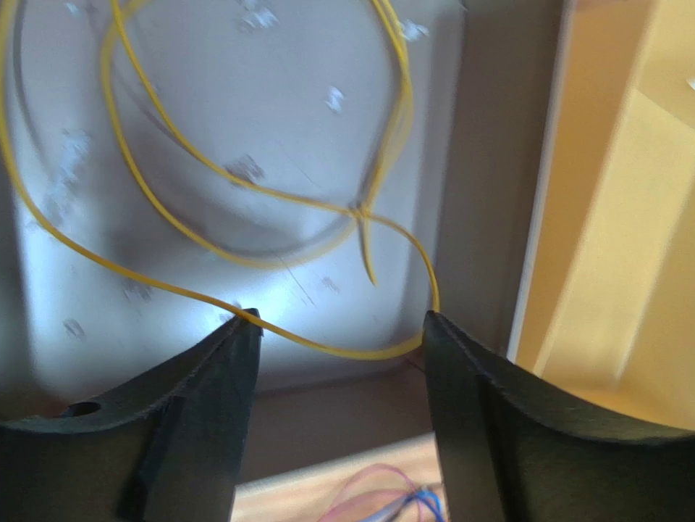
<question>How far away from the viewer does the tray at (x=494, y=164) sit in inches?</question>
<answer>Around 7.7 inches.</answer>
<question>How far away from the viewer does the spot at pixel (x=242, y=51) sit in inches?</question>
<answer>Around 6.6 inches.</answer>
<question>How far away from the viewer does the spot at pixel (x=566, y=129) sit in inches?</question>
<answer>Around 8.1 inches.</answer>
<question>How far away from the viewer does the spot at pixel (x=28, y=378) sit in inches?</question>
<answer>Around 6.3 inches.</answer>
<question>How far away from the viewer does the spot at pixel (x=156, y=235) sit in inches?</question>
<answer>Around 6.6 inches.</answer>
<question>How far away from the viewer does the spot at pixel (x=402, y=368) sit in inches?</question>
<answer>Around 9.2 inches.</answer>
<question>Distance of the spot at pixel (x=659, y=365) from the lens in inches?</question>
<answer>Roughly 12.5 inches from the viewpoint.</answer>
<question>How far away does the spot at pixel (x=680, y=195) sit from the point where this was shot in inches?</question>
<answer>It's about 12.7 inches away.</answer>
